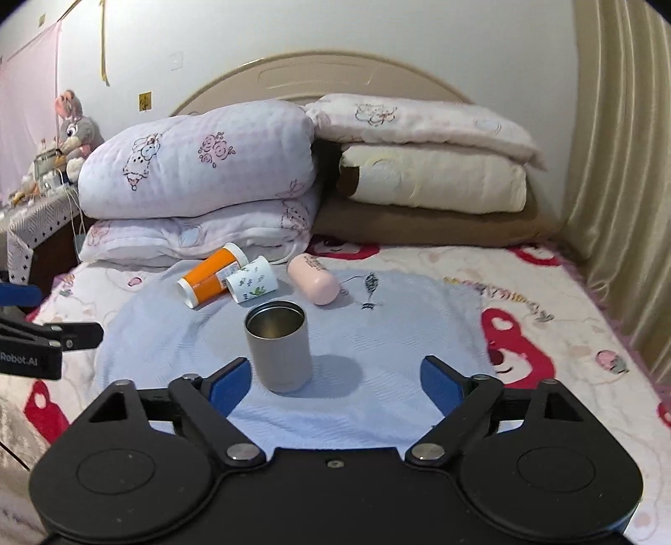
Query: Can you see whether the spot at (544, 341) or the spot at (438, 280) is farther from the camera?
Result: Probably the spot at (438, 280).
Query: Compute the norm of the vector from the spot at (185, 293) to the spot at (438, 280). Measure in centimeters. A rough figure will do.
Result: Somewhere around 50 cm.
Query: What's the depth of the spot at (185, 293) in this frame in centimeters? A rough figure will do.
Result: I'd estimate 51 cm.
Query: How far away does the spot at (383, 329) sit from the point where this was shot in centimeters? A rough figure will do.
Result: The depth is 49 cm.
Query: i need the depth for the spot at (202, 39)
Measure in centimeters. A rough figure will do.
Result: Estimated at 85 cm.
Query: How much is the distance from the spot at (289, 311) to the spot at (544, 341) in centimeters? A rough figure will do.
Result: That's roughly 46 cm.
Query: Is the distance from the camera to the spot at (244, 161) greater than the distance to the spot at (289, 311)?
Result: Yes.
